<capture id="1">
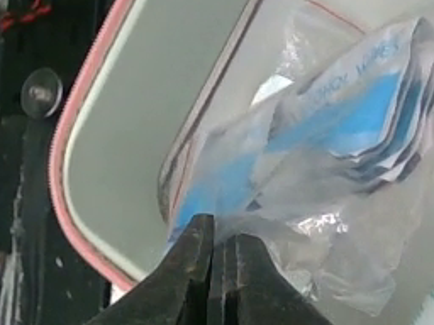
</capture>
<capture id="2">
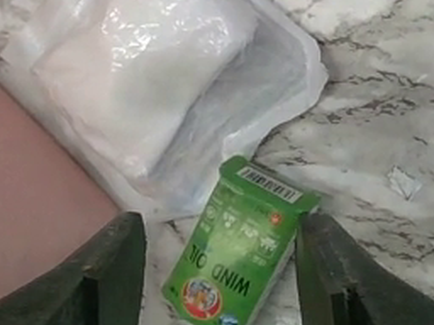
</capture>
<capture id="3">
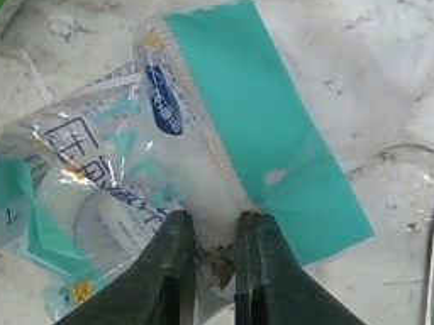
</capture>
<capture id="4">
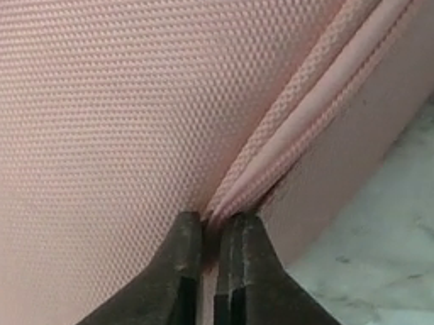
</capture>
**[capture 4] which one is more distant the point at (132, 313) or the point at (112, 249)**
the point at (112, 249)

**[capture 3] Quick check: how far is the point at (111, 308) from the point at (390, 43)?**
~119 mm

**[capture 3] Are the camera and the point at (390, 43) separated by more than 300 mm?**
no

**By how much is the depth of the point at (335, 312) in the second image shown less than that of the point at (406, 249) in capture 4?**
126 mm

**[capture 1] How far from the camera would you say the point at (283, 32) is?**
~322 mm

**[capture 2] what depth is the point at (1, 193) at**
~225 mm

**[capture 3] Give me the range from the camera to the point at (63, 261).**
~153 mm

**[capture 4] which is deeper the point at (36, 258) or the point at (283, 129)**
the point at (36, 258)

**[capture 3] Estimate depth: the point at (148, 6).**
~184 mm

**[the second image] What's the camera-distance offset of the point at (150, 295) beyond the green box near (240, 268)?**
~43 mm

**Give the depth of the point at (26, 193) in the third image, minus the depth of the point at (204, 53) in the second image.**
-70 mm

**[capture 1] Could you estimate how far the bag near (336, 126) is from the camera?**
~147 mm

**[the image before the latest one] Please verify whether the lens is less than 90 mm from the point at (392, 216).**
no

